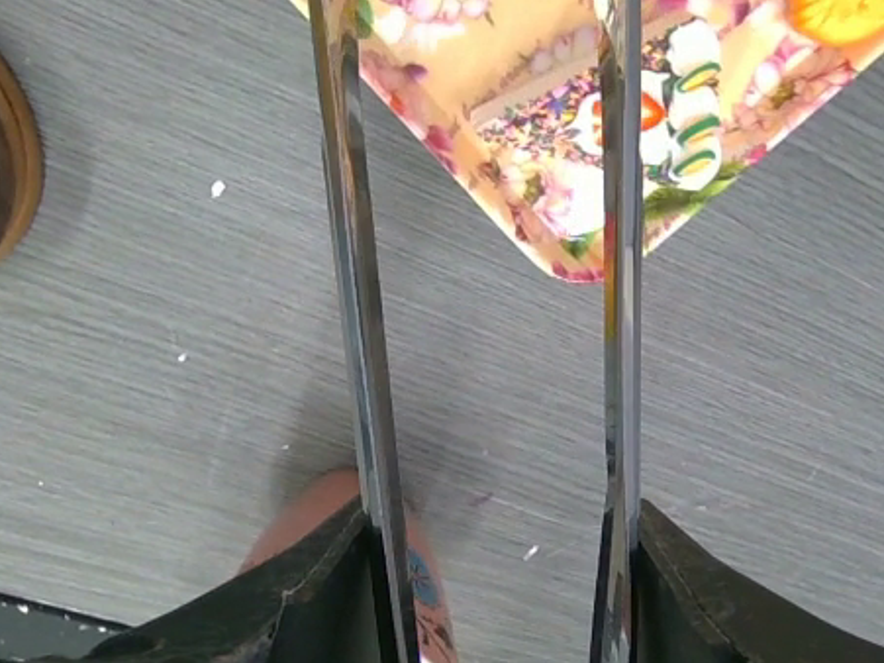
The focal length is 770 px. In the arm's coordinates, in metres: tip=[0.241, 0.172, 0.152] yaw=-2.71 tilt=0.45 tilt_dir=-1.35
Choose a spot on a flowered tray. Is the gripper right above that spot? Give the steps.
Flowered tray: pixel (479, 32)
Spot straight below the gripper: (472, 302)
Offset right in the image ≈ 0.003 m
Offset up in the image ≈ 0.087 m
Image right, in the arm's axes = (cos(yaw), sin(yaw)) = (cos(-2.71), sin(-2.71)) = (-0.908, -0.418)
Image up, in the arm's axes = (-sin(yaw), cos(yaw)) = (0.418, -0.908)
Move = offset right × image right + offset up × image up = 0.003 × (-0.908, -0.418) + 0.087 × (0.418, -0.908) = (0.034, -0.080) m
Goal = tip + move = (0.241, 0.172) + (0.034, -0.080) = (0.275, 0.092) m
Length of the move = √(0.034² + (-0.080)²) = 0.087 m
Lined up (within 0.02 m)? 0.087 ≥ 0.02, so no
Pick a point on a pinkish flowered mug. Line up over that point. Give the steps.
Pinkish flowered mug: pixel (334, 489)
Spot straight below the gripper: (472, 302)
Offset right in the image ≈ -0.052 m
Offset up in the image ≈ -0.065 m
Image right, in the arm's axes = (cos(yaw), sin(yaw)) = (cos(-2.71), sin(-2.71)) = (-0.908, -0.418)
Image up, in the arm's axes = (-sin(yaw), cos(yaw)) = (0.418, -0.908)
Move = offset right × image right + offset up × image up = -0.052 × (-0.908, -0.418) + (-0.065) × (0.418, -0.908) = (0.020, 0.081) m
Goal = tip + move = (0.241, 0.172) + (0.020, 0.081) = (0.261, 0.253) m
Length of the move = √(0.020² + 0.081²) = 0.083 m
Lined up before moving (within 0.02 m)? 0.083 ≥ 0.02, so no
